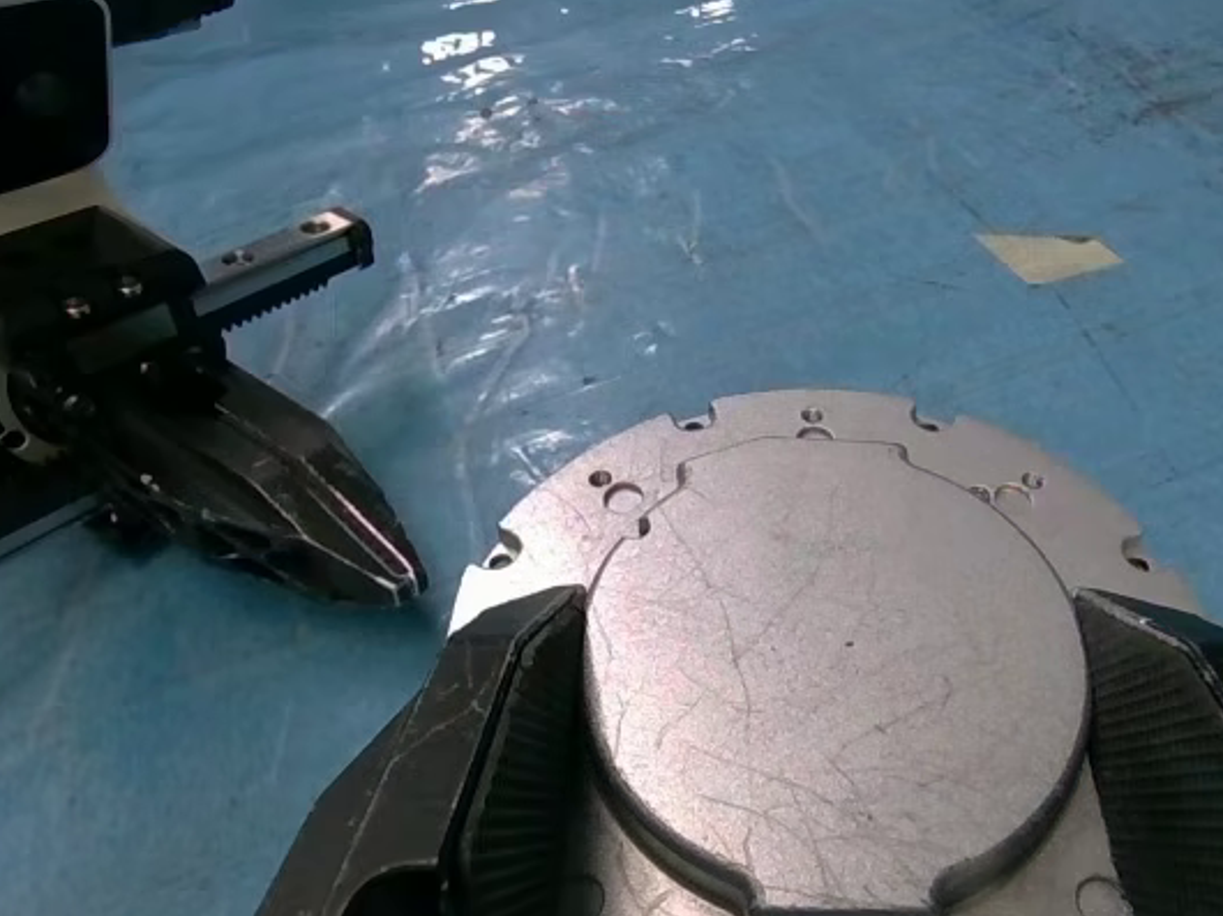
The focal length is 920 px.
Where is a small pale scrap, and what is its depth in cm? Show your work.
Location: (1037, 257)
Opposite edges: (997, 257), (1121, 261)
Span in pixels = sqrt((1121 - 997)^2 + (261 - 257)^2) = 124 px
True span: about 3.0 cm
Distance from the camera = focal length * true span / span in pixels = 920 * 3.0 / 124 = 22.3 cm
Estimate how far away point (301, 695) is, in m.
0.17
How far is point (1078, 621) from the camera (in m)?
0.10
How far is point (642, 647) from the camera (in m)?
0.09
